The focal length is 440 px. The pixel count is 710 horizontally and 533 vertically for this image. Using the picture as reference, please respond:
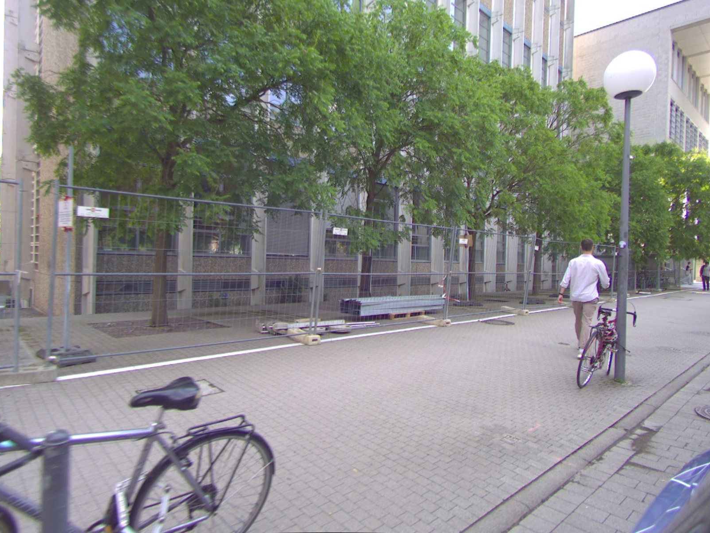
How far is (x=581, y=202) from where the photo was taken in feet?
46.6

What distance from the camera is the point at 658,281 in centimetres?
2603

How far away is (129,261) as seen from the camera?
12.7 metres

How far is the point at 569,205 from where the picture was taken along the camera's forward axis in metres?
13.6

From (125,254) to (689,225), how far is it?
90.7ft

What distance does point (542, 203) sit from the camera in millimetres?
13199

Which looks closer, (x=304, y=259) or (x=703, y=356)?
(x=703, y=356)

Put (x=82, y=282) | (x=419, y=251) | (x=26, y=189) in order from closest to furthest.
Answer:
(x=26, y=189) → (x=82, y=282) → (x=419, y=251)

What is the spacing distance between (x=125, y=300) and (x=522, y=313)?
11087mm

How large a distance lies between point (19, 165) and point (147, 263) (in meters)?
8.59

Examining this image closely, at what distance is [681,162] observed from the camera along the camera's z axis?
24876 millimetres

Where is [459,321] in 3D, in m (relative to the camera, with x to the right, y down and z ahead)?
(2.27, 1.15, 9.78)

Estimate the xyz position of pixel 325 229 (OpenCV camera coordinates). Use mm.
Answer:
(-448, -543, 6734)

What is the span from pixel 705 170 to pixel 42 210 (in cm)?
3009

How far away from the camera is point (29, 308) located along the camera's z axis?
17007 millimetres

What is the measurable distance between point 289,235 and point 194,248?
376 centimetres

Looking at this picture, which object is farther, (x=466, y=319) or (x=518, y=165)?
(x=518, y=165)

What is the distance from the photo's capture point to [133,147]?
6.88 m

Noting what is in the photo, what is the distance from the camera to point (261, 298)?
1530cm

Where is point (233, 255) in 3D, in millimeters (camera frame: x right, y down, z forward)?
(-4232, -379, 15166)

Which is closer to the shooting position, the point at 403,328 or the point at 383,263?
the point at 403,328

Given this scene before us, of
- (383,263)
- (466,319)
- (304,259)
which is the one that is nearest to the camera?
(466,319)

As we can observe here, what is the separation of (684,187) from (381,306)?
75.7 feet
